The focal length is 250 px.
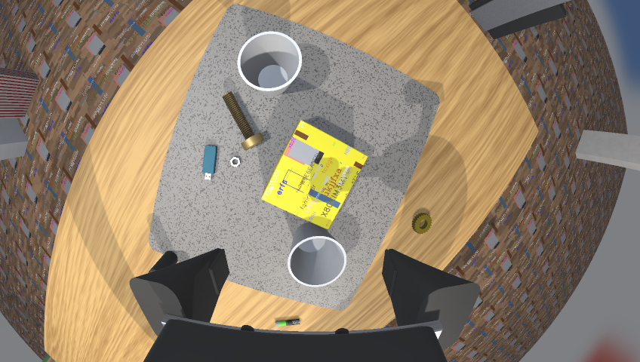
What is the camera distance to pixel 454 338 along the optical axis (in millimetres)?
87

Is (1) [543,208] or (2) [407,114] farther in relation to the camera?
(1) [543,208]

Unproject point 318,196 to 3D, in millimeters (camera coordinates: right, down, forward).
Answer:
(-2, 19, 297)

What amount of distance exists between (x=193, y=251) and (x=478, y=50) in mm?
618

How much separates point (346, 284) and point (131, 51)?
4.744 ft

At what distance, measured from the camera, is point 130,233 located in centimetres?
32.7

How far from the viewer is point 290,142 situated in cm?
28.1

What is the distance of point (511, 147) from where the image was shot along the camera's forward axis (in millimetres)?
403

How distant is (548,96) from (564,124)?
16.19 inches

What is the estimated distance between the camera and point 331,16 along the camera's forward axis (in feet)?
1.03

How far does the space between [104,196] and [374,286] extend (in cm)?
50.4

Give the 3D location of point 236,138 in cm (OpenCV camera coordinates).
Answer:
(-11.6, -5.9, 32.7)

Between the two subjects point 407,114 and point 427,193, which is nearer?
point 407,114

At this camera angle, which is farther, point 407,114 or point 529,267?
point 529,267

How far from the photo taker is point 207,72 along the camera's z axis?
30.3 centimetres

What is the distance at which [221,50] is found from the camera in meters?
0.30

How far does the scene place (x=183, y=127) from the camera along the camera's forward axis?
312 millimetres
